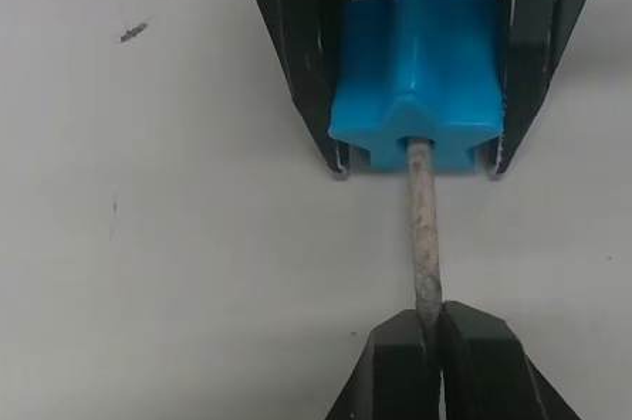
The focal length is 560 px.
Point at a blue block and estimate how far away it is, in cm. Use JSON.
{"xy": [418, 75], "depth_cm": 9.9}
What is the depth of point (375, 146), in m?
0.113
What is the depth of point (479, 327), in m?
0.084
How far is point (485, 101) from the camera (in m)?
0.104
